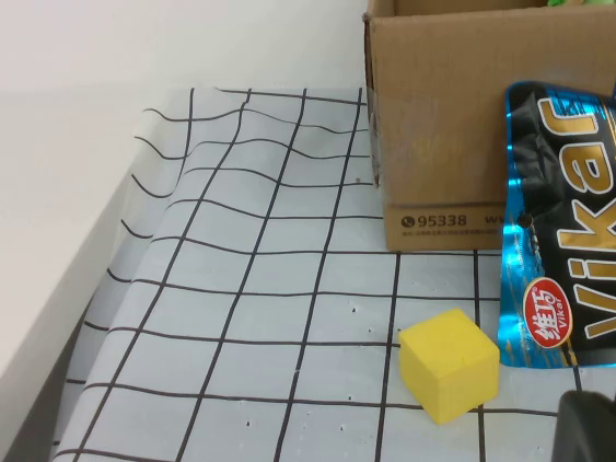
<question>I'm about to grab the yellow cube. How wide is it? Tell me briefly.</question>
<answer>Around 5.3 centimeters across.</answer>
